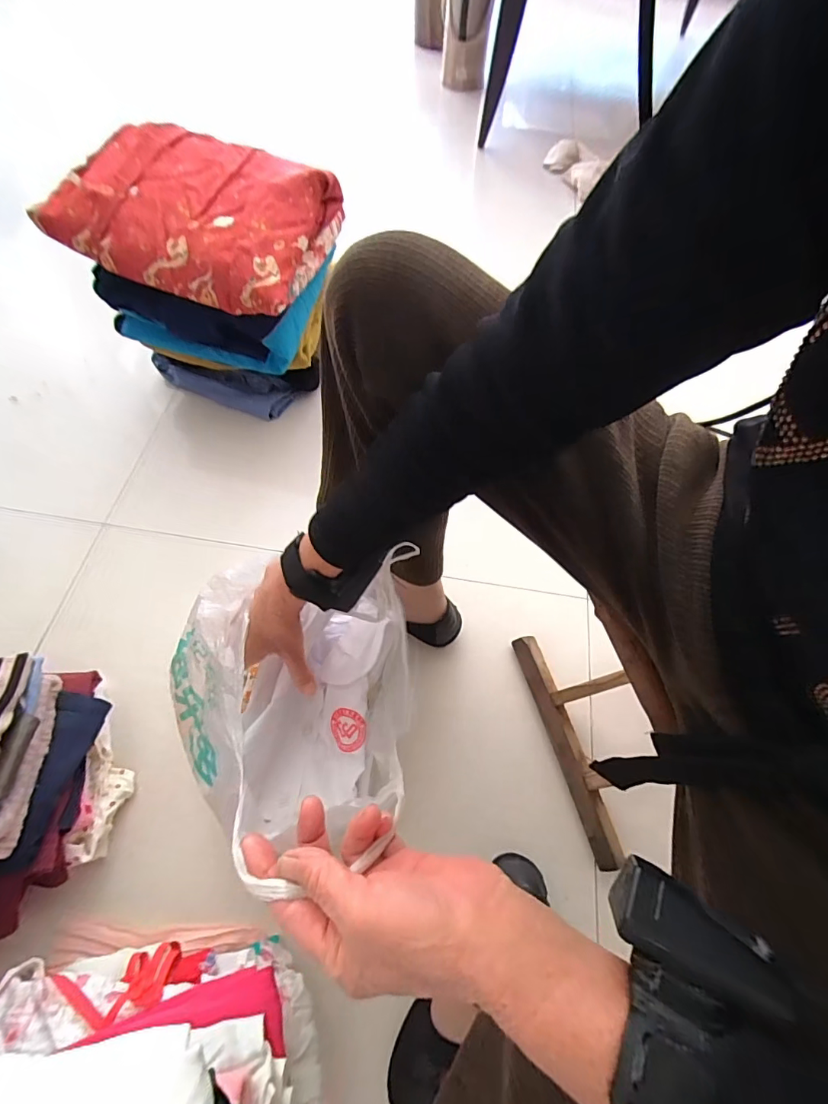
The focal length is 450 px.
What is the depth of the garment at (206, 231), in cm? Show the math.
Edge pixels: (67, 175), (326, 258)
True size ~ 41.5 cm
Apparent size = sqrt((326 - 67)**2 + (258 - 175)**2) = 272 px
Distance = focal length * true size / apparent size = 450 * 41.5 / 272 = 68.7 cm
